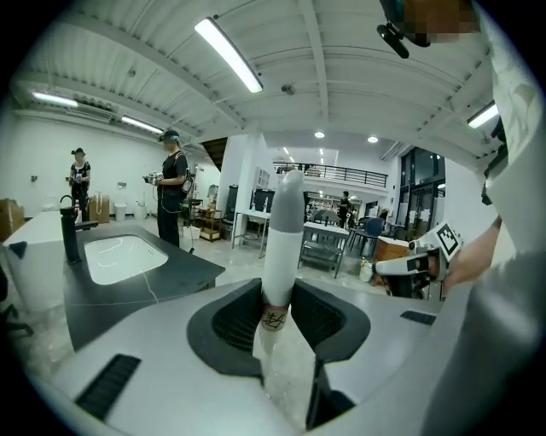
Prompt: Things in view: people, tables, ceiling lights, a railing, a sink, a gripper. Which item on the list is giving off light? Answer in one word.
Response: Lights

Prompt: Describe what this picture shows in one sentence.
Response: A gripper with black fingers holds an upright grey and white object in a bright indoor workspace, with people standing and tables in the background.

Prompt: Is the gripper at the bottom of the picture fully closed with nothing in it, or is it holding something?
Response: It is partly closed around an upright object with a grey top and a white body.

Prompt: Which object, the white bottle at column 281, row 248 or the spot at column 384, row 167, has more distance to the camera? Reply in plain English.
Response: The spot at column 384, row 167 sits farther back.

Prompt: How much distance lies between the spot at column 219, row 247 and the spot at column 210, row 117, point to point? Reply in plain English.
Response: It comes to 2.99 metres.

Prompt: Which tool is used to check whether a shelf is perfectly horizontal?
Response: A spirit level

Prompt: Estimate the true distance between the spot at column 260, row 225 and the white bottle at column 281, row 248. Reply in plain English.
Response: Estimated: 2.42 metres.

